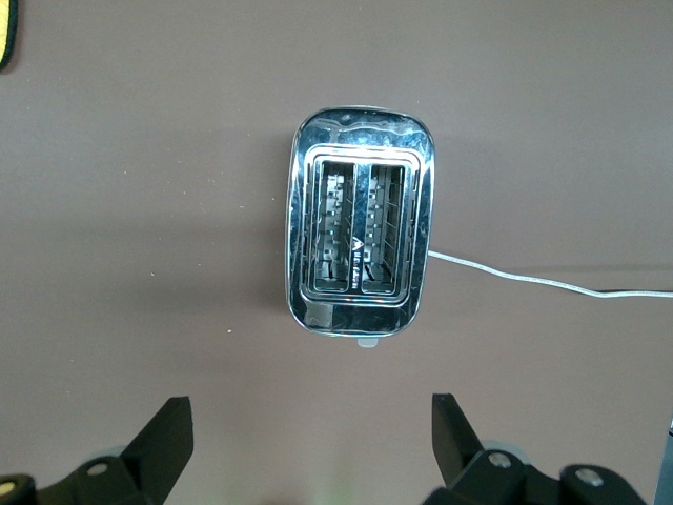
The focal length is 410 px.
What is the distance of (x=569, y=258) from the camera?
0.64 metres

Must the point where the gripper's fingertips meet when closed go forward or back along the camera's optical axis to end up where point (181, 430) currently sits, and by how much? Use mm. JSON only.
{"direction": "back", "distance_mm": 21}

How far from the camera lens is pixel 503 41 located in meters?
0.57

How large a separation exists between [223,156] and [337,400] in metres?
0.42

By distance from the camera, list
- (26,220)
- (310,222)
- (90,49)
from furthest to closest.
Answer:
(26,220) → (90,49) → (310,222)

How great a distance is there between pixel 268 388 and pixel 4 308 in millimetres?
423

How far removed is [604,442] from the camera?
2.303 feet

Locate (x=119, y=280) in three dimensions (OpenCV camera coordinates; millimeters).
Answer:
(-335, 40, 617)

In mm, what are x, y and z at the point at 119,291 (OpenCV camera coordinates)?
(-338, 58, 621)

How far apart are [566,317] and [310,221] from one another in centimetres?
47.6

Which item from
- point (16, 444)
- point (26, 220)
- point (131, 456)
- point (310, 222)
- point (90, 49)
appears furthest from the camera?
point (16, 444)

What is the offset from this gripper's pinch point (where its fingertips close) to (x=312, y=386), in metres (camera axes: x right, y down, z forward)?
(-0.032, 0.157, 0.501)

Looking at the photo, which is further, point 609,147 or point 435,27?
point 609,147

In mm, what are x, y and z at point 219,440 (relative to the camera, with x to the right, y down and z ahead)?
(-201, 312, 677)

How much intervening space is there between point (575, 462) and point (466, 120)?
2.026 feet

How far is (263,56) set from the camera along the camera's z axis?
56.7 centimetres

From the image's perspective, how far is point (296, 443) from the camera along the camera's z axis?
68.3 centimetres

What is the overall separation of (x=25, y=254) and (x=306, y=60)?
505 mm

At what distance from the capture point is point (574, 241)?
0.63 meters

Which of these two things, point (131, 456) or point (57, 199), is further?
point (57, 199)

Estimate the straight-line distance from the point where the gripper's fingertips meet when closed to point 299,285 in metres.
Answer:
0.28

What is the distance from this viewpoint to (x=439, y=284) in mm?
638

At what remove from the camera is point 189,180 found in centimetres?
59.5

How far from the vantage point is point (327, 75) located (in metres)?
0.57

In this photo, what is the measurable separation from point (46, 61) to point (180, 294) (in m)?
0.37

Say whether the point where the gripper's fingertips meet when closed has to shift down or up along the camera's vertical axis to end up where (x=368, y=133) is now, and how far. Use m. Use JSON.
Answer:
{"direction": "up", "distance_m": 0.185}
